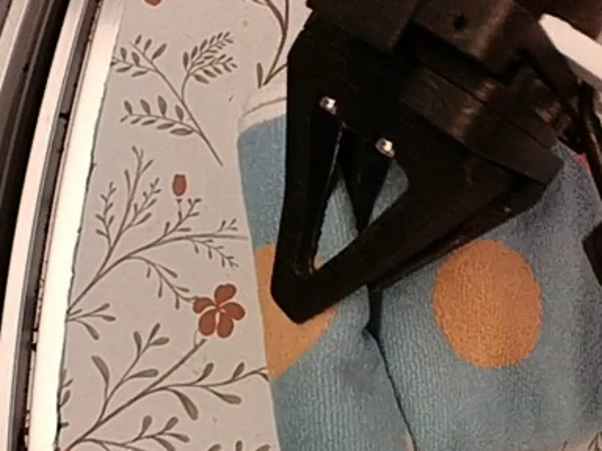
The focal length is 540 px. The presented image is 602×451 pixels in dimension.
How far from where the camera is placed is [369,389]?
0.158 m

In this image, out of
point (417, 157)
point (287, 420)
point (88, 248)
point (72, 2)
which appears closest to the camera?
point (417, 157)

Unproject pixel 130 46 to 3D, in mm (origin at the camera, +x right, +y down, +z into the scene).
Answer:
(-70, -75, 207)

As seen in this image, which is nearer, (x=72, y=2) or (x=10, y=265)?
(x=10, y=265)

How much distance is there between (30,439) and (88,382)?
1.40 inches

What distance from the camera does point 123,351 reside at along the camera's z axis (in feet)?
0.593

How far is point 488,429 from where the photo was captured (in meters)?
0.164

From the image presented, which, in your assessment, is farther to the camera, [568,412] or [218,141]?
[218,141]

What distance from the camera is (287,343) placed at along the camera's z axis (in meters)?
0.161

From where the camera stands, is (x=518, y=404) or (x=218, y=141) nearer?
(x=518, y=404)

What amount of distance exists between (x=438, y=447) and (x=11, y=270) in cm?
18.0

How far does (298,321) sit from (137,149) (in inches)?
3.66

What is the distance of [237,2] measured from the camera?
214 mm

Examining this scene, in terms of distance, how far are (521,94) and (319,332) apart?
3.61 inches

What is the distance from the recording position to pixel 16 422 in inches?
7.49

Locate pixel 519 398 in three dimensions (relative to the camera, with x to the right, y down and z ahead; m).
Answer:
(0.076, 0.059, 0.167)

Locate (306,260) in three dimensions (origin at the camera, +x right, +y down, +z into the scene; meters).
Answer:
(0.002, 0.010, 0.159)

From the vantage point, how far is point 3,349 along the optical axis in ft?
0.638

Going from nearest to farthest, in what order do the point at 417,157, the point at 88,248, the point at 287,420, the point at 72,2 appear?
the point at 417,157
the point at 287,420
the point at 88,248
the point at 72,2

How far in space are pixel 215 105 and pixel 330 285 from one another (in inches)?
3.61

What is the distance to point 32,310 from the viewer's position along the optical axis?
0.196 metres

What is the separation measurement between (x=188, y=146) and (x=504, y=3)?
13.9cm

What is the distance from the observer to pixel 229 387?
0.180 metres
